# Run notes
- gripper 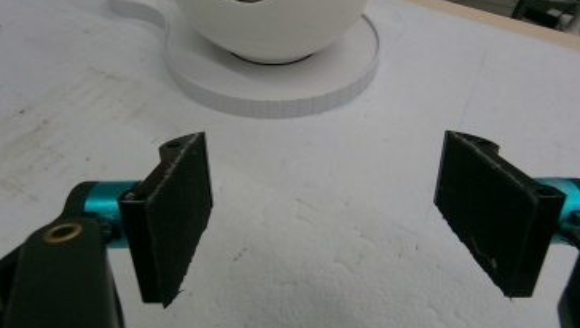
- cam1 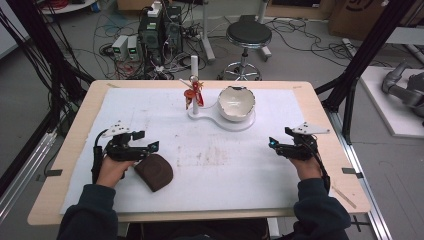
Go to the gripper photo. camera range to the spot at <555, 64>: 0.276 metres
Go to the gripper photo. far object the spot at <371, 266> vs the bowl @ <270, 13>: the bowl @ <270, 13>
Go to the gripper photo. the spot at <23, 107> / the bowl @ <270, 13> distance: 0.174 metres
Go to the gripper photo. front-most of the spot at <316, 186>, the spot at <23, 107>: the spot at <316, 186>
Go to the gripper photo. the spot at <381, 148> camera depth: 0.210 metres
